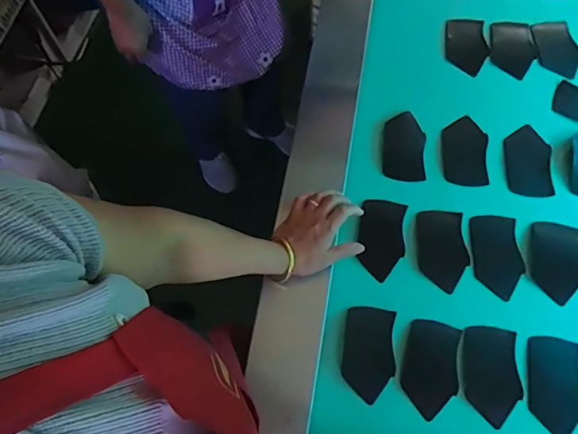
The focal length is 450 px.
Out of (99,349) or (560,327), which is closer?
(99,349)

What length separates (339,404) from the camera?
1.990 ft

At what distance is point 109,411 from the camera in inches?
9.11

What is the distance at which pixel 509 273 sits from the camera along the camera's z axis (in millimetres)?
680

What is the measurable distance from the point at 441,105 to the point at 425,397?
19.02 inches

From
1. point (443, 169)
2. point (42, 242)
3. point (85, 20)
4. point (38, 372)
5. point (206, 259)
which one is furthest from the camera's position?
point (85, 20)

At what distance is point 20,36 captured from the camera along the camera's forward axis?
1511mm

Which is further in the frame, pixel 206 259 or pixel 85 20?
pixel 85 20

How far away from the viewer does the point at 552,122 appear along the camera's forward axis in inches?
30.92

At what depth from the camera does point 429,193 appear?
0.722m

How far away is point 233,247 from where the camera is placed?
529 mm

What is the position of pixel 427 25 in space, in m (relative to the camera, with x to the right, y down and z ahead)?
(0.258, -0.356, 0.843)

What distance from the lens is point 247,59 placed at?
1.166 meters

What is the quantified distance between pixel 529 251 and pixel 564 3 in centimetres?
54.0

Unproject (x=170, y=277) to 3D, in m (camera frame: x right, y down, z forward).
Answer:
(-0.127, 0.065, 0.485)

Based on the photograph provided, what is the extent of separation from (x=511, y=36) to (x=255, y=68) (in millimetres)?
613

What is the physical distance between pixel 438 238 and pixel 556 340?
0.215m

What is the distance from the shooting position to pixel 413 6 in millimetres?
852

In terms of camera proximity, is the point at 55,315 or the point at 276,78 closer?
the point at 55,315

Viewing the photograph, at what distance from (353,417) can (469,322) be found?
0.714ft

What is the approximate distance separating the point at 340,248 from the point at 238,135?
3.977ft

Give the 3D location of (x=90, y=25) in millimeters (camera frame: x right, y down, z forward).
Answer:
(-799, -774, 1822)

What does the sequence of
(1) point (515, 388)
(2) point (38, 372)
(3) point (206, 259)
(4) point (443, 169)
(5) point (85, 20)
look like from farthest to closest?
(5) point (85, 20)
(4) point (443, 169)
(1) point (515, 388)
(3) point (206, 259)
(2) point (38, 372)
